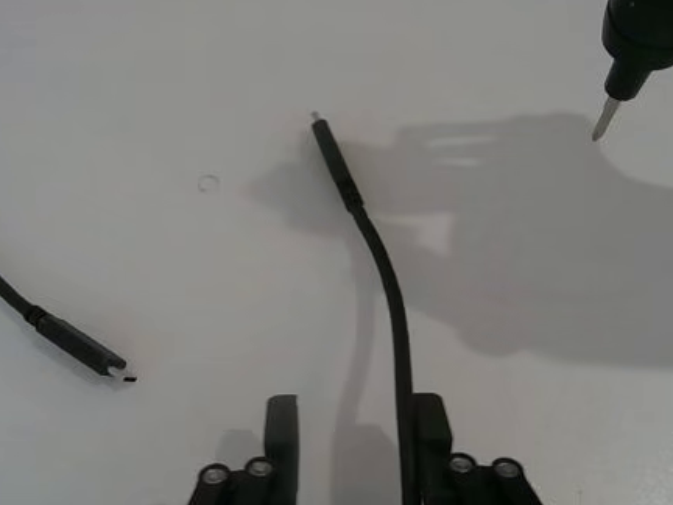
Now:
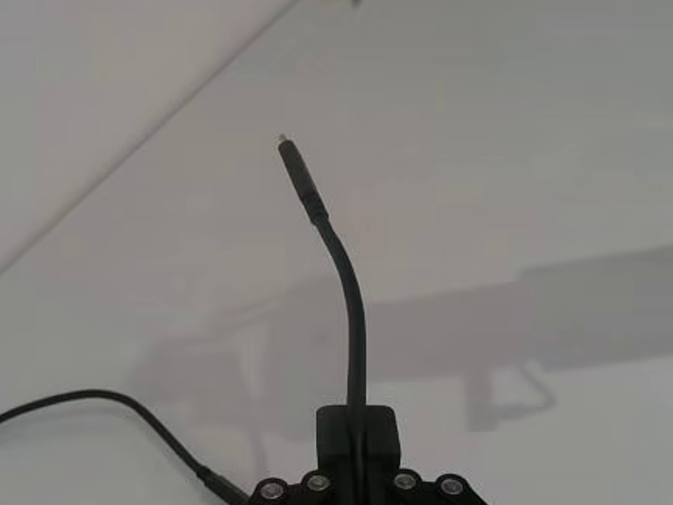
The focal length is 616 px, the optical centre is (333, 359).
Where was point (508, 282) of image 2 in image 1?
[481, 133]
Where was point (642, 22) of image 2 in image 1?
out of view
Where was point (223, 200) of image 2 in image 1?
out of view
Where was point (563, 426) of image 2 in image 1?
[530, 343]
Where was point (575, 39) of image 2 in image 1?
out of view
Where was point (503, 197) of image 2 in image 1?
[488, 9]
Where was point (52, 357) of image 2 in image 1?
out of view
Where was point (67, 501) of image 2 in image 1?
out of view
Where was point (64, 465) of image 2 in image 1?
out of view
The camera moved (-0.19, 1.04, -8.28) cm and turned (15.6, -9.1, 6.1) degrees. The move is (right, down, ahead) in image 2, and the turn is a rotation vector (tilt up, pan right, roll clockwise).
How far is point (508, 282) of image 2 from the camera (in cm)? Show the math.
In image 1: (481, 133)
Lens distortion: small
Without the rotation = (481, 133) rotated by (-15.6, 9.1, -6.1) degrees = (560, 285)
Parallax in x = 560 - 508 = 52 px
Pixels from centre = 560 - 333 = 227 px
Depth = (focal length · move right - pixels from centre · move ahead) / parallax = (616 · (-0.19) - 227 · (-8.28)) / 52 = (-117.04 - (-1879.56)) / 52 = 1762.52 / 52 = 33.9 cm
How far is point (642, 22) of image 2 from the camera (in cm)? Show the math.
In image 1: out of view, so can't triangulate
Depth ≈ 55.5 cm
